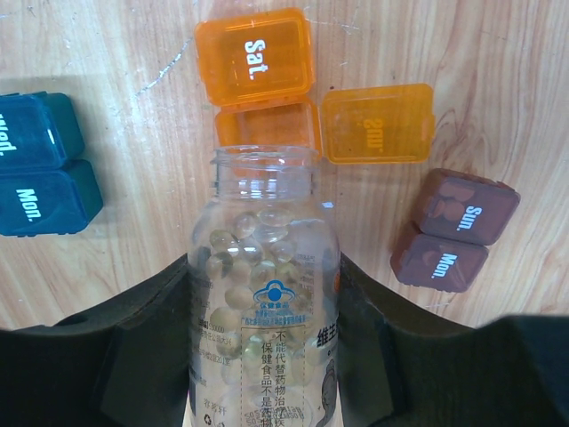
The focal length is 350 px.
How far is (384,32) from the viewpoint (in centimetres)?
13.9

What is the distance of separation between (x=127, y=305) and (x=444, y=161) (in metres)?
0.148

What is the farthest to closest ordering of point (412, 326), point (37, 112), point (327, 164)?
point (327, 164) > point (37, 112) > point (412, 326)

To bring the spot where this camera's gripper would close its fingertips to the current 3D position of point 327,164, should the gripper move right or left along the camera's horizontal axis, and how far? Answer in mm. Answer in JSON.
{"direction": "right", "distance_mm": 28}

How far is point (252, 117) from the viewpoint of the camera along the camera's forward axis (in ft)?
0.482

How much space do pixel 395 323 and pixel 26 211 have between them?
0.150 m

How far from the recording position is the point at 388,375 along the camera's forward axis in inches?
2.50

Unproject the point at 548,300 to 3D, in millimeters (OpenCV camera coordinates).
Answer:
(161, 54, 207)

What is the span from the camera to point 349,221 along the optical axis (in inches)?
6.99

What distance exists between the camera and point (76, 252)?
180 mm

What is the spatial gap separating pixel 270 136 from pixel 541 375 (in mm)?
133

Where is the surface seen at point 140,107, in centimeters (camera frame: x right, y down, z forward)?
(-6.1, -4.5, 14.9)

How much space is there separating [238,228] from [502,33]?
13.5 centimetres

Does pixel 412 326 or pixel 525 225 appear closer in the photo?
pixel 412 326

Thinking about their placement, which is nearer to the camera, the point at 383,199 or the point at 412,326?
the point at 412,326

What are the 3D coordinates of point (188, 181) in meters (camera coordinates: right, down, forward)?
(-0.044, -0.014, 0.165)

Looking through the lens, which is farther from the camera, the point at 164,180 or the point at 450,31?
the point at 164,180

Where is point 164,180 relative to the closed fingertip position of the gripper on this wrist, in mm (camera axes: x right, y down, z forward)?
(-50, -34, 15)

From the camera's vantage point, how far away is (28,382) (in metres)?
0.047

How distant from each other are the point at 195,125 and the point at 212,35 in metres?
0.044

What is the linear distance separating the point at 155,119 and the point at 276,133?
5.4 centimetres

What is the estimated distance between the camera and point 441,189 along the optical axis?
14.8 cm

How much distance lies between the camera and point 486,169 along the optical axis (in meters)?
0.167

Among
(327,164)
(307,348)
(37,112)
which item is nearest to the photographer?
(307,348)

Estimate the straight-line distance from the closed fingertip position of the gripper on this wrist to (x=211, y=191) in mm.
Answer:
44

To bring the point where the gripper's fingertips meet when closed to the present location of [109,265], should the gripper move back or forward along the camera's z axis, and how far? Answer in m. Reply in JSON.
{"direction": "forward", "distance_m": 0.035}

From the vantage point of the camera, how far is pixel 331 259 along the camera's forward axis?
0.350 ft
